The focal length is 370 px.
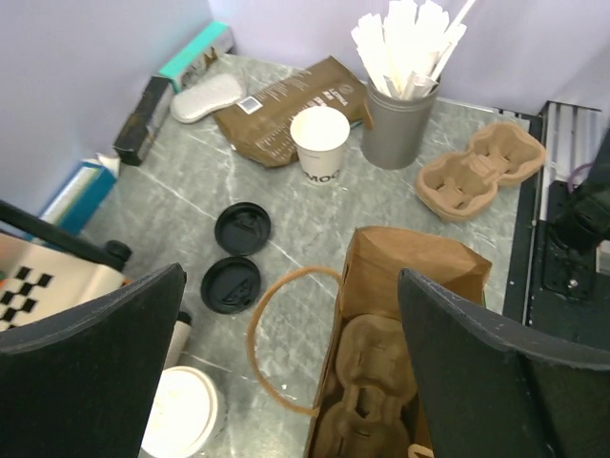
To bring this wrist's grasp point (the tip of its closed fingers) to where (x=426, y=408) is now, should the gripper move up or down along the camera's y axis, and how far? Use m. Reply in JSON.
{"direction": "down", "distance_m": 0.037}

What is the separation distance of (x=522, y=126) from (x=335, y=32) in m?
0.404

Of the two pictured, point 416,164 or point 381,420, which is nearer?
point 381,420

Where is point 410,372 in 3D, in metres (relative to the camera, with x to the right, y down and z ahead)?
(0.131, 0.174, 0.458)

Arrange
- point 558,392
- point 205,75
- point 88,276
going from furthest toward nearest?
point 205,75 > point 88,276 > point 558,392

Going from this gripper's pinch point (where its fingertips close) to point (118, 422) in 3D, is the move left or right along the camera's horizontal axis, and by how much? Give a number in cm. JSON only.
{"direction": "left", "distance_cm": 4.4}

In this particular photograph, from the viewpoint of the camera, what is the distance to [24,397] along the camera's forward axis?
0.066m

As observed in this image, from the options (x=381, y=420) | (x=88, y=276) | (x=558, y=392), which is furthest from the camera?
(x=381, y=420)

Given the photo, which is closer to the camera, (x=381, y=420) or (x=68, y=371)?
(x=68, y=371)

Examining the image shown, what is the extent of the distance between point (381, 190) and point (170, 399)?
0.444m

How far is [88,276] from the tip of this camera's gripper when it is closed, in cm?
26.8

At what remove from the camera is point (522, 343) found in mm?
77

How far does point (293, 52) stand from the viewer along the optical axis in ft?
2.679

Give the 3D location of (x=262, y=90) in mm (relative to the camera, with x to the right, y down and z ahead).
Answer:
(-81, -276, 728)

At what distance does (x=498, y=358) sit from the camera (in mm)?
73

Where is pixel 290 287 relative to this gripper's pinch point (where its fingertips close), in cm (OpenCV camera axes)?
(-1.4, 6.7, 41.6)

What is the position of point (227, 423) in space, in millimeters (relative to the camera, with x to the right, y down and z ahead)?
(-99, 249, 482)

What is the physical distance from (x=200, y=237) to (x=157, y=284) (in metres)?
0.502

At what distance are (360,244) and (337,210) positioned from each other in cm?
30.4

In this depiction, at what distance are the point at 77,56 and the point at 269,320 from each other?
0.503m

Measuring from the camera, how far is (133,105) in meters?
0.718

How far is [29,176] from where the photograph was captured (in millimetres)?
569

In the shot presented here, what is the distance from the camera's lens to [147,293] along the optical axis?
0.117 m

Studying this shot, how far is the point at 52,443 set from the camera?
3.00 inches

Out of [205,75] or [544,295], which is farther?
[205,75]

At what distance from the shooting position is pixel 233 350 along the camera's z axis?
0.525m
